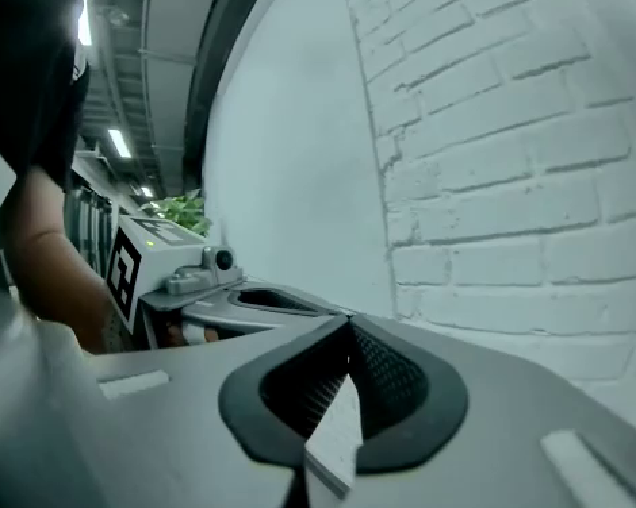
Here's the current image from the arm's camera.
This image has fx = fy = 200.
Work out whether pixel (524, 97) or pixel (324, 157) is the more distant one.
pixel (324, 157)
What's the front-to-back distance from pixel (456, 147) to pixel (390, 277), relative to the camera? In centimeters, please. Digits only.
12.9
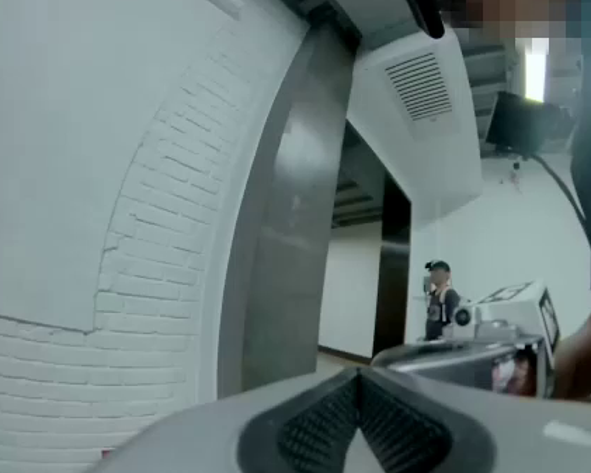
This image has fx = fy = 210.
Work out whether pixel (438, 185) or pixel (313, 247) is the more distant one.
pixel (438, 185)
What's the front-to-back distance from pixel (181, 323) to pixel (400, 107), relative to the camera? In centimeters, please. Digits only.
73.8
